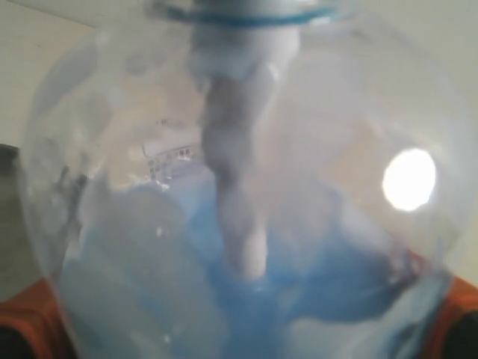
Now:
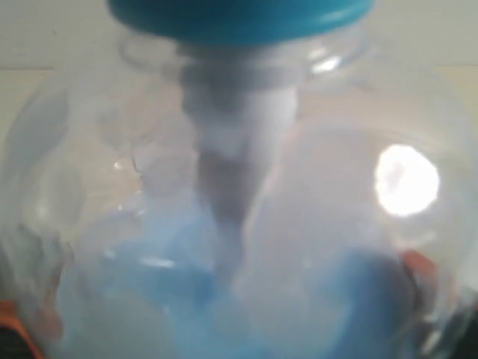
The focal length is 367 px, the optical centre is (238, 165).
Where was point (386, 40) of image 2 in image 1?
[445, 108]
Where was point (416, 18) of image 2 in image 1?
out of view
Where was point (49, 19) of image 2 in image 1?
out of view
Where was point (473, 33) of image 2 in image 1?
out of view
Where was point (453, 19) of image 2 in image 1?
out of view
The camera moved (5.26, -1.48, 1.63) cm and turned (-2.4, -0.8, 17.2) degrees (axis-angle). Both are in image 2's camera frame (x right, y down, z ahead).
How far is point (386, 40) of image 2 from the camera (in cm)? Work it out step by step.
Same point in image 1: (445, 108)
Lens distortion: small
With the camera's turn undone = (445, 108) rotated by (2.4, 0.8, -17.2) degrees = (425, 31)
Shift in x = 425 - 386 = 39 px
Pixels from centre = 425 - 238 = 187 px
Depth = (focal length * move right - pixels from centre * move ahead) / shift = (367 * 5.26 - 187 * 1.63) / 39 = (1930.42 - 304.81) / 39 = 1625.61 / 39 = 41.7 cm
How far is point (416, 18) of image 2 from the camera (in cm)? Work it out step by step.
Same point in image 1: out of view, so can't triangulate
Depth by eye ~ 40.3 cm
